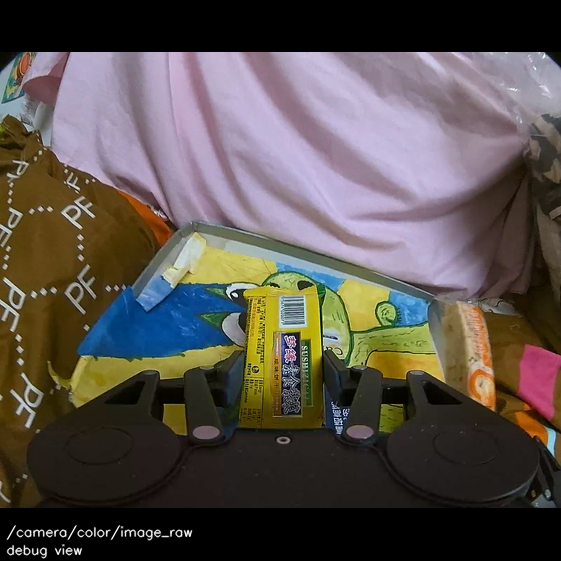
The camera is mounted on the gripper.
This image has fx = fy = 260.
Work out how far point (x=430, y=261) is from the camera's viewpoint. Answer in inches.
12.8 in
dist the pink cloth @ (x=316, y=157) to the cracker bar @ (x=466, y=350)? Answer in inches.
10.2 in
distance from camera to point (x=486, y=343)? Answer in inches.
6.0 in
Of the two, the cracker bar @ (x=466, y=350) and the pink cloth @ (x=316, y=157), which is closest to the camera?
the cracker bar
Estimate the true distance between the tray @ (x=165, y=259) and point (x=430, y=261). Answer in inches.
13.3 in
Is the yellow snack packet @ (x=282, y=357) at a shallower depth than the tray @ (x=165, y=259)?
yes
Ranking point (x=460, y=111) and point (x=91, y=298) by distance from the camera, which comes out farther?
point (x=460, y=111)
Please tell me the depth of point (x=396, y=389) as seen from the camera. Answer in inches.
3.5 in
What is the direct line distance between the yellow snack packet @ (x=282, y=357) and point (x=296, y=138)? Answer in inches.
9.9 in
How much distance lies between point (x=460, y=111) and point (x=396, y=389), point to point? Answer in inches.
16.4 in
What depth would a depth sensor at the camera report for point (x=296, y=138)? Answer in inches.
10.7 in
